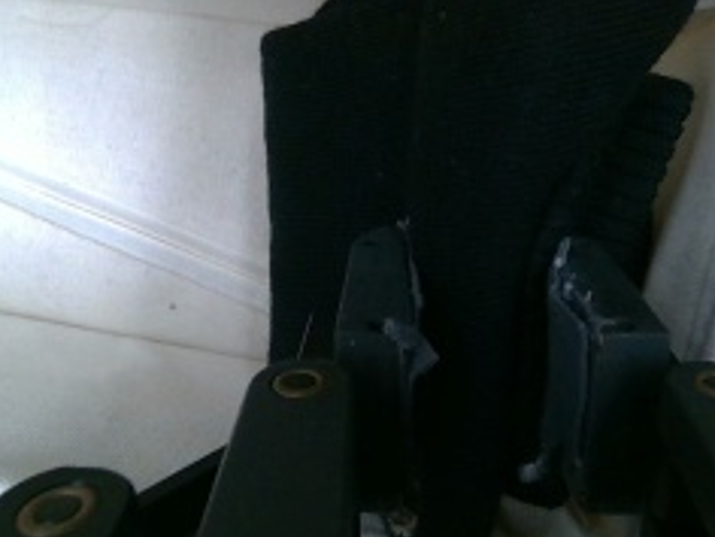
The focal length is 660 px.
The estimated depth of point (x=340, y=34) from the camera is 4.3 inches.
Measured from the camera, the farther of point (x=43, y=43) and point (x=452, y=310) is point (x=43, y=43).
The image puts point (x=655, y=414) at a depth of 3.0 inches.
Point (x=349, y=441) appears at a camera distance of 2.6 inches.
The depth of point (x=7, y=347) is 8.5 inches.
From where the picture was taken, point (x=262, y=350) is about 8.0 inches away.
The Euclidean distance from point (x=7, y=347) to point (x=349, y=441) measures 7.3 inches.
